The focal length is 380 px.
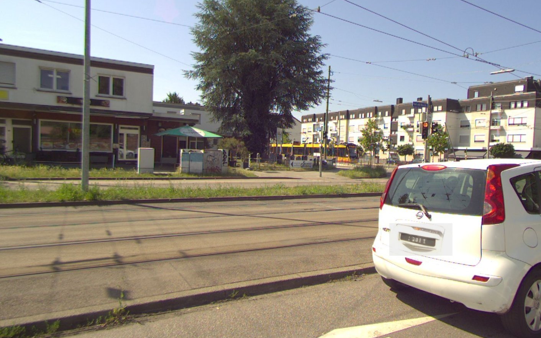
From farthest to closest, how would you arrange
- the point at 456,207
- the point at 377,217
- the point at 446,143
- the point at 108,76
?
the point at 446,143, the point at 108,76, the point at 377,217, the point at 456,207

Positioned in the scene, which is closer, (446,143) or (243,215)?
(243,215)

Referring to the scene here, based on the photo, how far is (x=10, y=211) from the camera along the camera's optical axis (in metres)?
8.25

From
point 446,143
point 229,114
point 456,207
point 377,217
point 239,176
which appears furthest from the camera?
point 446,143

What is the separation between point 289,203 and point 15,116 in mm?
23475

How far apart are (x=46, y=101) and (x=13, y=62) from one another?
2689 millimetres

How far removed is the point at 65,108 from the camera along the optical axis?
80.2 feet

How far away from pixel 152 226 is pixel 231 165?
21349 mm

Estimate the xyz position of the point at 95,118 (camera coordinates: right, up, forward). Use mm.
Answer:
(-12394, 3445, 27218)

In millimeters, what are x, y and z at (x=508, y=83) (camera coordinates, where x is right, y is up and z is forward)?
(42744, 14732, 65875)

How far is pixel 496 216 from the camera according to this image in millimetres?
3153

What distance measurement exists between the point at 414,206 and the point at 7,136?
28.9 metres

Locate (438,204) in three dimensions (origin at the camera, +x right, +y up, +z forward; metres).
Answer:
(1.63, -0.34, 3.60)

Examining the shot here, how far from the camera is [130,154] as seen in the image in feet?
108

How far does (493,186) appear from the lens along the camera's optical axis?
3234 mm

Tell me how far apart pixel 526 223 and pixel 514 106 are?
7156 cm

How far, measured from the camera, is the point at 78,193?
32.5 ft

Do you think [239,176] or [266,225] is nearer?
[266,225]

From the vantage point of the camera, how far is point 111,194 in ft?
32.9

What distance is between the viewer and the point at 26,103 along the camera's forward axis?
2359 centimetres

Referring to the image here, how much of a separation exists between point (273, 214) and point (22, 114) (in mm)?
23241

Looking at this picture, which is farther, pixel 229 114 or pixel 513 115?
pixel 513 115

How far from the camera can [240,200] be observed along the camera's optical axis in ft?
36.8
